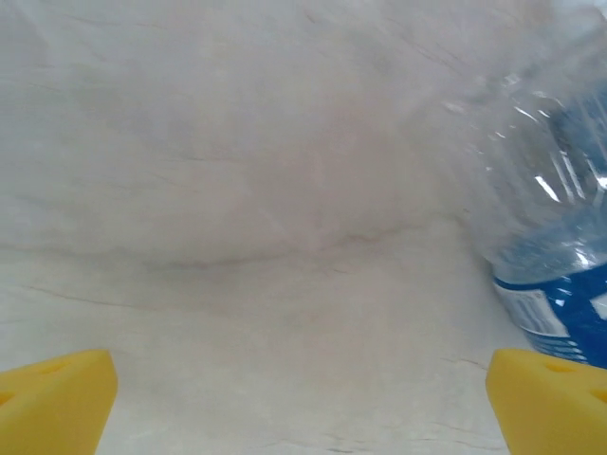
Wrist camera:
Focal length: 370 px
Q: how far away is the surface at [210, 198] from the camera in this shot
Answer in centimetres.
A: About 13.3 cm.
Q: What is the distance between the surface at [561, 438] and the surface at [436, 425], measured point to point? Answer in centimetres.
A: About 8.7 cm.
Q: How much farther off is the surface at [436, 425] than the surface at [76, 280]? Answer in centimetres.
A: About 2.7 cm.
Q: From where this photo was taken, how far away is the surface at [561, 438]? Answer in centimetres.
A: About 6.9 cm.
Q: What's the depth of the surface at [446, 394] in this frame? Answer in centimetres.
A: About 14.9 cm.
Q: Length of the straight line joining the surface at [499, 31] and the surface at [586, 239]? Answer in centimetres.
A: About 11.4 cm.
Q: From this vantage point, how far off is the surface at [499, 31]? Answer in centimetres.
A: About 17.4 cm.
